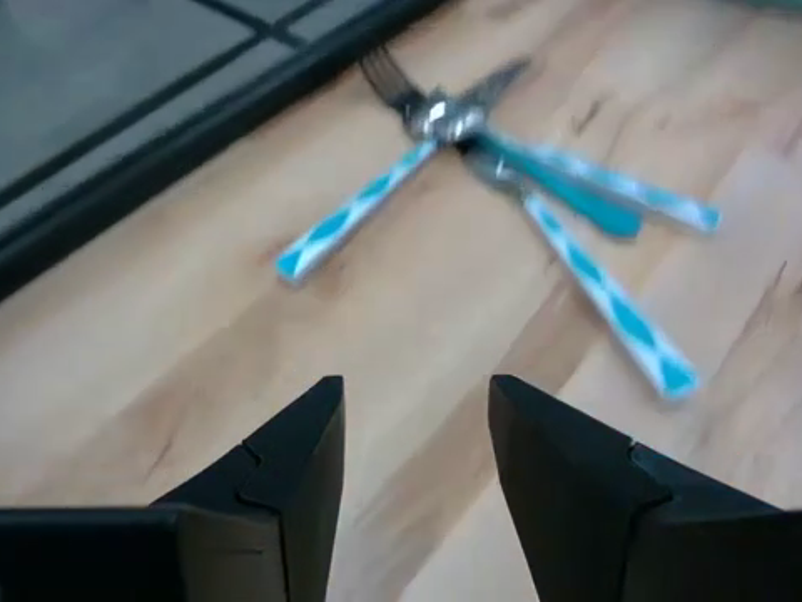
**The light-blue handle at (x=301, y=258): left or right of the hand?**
Left.

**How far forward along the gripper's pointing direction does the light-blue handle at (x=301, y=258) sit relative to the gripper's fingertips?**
148 millimetres.

